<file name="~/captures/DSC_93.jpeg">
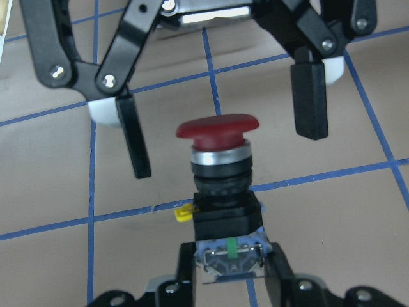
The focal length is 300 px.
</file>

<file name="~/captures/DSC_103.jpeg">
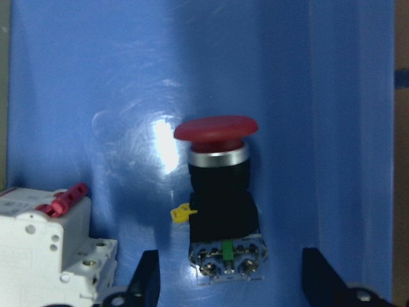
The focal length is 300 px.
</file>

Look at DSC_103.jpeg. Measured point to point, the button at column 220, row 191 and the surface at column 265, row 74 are 6.2 cm apart.
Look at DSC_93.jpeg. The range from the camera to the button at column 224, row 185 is 13.0 cm.
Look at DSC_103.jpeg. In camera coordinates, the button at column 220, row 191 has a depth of 13.3 cm.
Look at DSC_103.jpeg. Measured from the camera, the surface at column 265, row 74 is 14.7 cm away.
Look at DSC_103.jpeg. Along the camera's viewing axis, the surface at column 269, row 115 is 15.1 cm out.
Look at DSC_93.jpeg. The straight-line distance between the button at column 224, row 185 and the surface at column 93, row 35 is 65.3 cm.
